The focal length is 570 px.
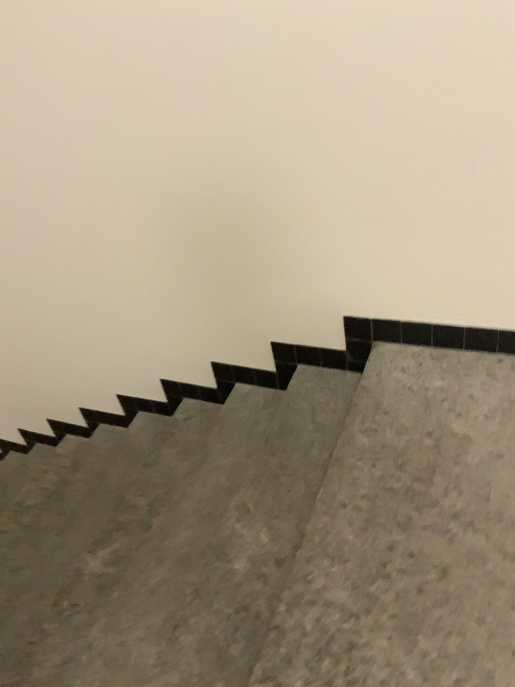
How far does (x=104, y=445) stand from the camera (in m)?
2.89

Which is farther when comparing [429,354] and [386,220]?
[429,354]

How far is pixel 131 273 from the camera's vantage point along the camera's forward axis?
225 cm

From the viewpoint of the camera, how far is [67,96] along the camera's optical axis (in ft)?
6.01

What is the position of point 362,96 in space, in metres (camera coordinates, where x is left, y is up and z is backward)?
(-0.28, 0.62, -1.50)

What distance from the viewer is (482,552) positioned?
52.2 inches

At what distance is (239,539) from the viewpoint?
1.65 meters

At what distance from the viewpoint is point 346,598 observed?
4.27 feet

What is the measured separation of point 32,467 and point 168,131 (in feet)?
7.29

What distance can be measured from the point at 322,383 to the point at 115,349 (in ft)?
3.44

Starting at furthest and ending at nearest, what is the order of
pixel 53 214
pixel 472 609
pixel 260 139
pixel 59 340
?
pixel 59 340
pixel 53 214
pixel 260 139
pixel 472 609

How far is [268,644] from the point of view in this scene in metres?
1.34

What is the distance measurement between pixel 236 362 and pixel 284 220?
2.38 feet

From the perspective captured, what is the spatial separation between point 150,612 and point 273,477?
525 mm

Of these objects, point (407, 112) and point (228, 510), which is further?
point (228, 510)

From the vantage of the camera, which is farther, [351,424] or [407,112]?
[351,424]

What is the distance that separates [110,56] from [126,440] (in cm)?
174

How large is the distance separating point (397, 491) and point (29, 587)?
4.97 feet

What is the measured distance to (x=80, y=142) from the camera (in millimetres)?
1931

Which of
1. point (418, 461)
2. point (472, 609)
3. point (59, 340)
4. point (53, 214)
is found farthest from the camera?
point (59, 340)

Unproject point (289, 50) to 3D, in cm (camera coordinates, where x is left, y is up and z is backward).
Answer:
(-9, 74, -149)

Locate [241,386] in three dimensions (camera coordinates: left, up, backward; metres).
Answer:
(0.06, -0.21, -2.38)

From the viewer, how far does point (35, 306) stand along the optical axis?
2.63 meters
